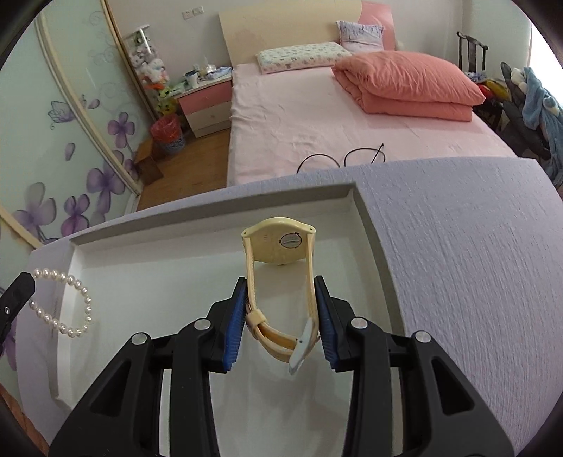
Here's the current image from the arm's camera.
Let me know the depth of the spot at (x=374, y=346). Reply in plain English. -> From the lens, the spot at (x=374, y=346) is about 6.0 cm away.
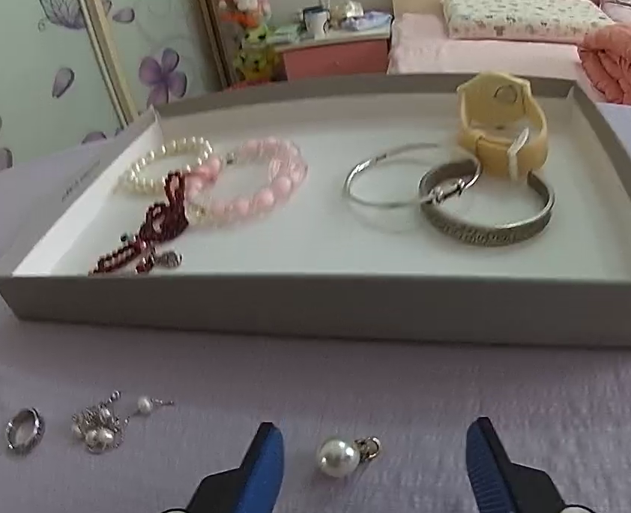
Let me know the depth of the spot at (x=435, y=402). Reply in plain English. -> From the lens, the spot at (x=435, y=402) is about 14.3 cm away.
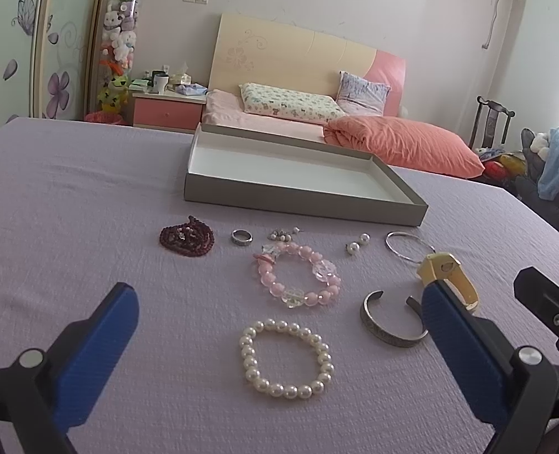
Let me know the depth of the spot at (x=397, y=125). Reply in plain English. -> From the lens, the spot at (x=397, y=125) is about 146.5 cm away.
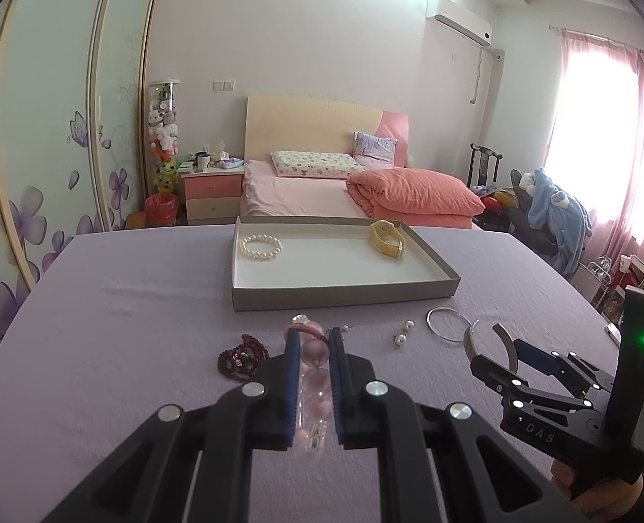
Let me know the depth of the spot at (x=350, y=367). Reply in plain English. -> From the lens, the spot at (x=350, y=367) is about 8.6 cm away.
